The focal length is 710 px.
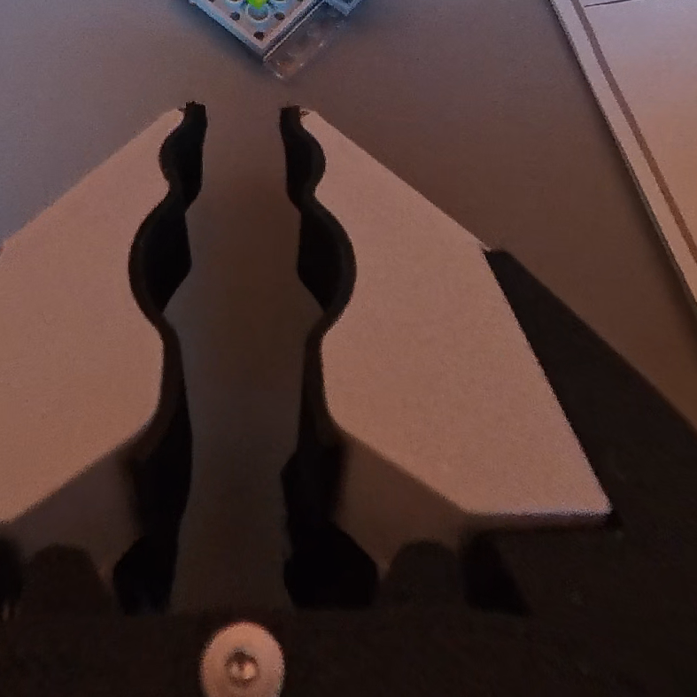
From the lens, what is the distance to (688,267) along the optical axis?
17.9cm

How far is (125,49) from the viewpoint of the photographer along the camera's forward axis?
162 mm

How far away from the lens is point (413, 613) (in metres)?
0.06

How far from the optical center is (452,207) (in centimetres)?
17.2

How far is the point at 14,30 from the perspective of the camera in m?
0.16

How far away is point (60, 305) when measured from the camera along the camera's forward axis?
0.276ft

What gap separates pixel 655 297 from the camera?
17.7 centimetres

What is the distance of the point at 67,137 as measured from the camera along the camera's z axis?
0.513 feet
